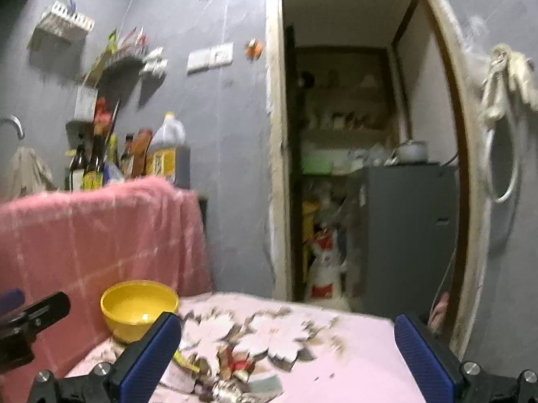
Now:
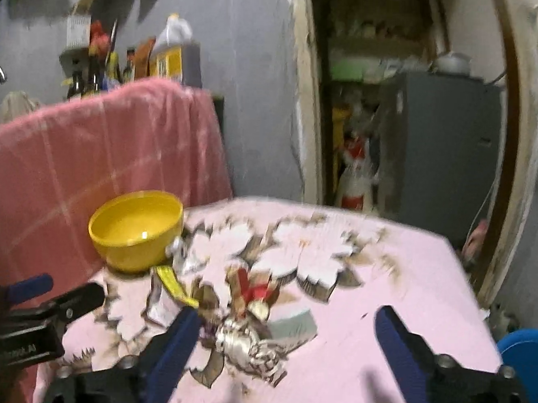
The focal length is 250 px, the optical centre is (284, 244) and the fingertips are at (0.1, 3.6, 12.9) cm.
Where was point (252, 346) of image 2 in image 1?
[238, 397]
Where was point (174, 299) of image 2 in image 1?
[180, 368]
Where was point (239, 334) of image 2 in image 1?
[229, 389]
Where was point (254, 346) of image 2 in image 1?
[239, 397]
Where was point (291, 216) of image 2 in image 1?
[263, 310]
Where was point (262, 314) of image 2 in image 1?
[244, 377]
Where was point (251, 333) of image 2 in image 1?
[237, 389]
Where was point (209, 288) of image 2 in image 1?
[203, 361]
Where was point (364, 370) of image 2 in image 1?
out of view
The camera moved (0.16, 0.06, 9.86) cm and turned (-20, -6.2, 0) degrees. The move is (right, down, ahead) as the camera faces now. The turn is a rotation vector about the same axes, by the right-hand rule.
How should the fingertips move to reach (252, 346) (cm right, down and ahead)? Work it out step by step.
Same point in image 1: (238, 397)
Lens distortion: too large to triangulate
Estimated depth: about 16.4 cm
Right of the camera: about -2.2 cm
Down from the camera: about 7.2 cm
From the fingertips = (right, down, depth) - fingertips = (-2.2, 7.2, 16.4) - (0.1, 3.6, 12.9) = (-2.3, 3.6, 3.5) cm
Between the fingers? no
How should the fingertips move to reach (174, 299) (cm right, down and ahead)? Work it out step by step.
Same point in image 1: (180, 368)
Lens distortion: too large to triangulate
Estimated depth: about 19.3 cm
Right of the camera: about -9.3 cm
Down from the camera: about 4.7 cm
From the fingertips = (right, down, depth) - fingertips = (-9.3, 4.7, 19.3) - (0.1, 3.6, 12.9) = (-9.4, 1.1, 6.4) cm
Between the fingers? no
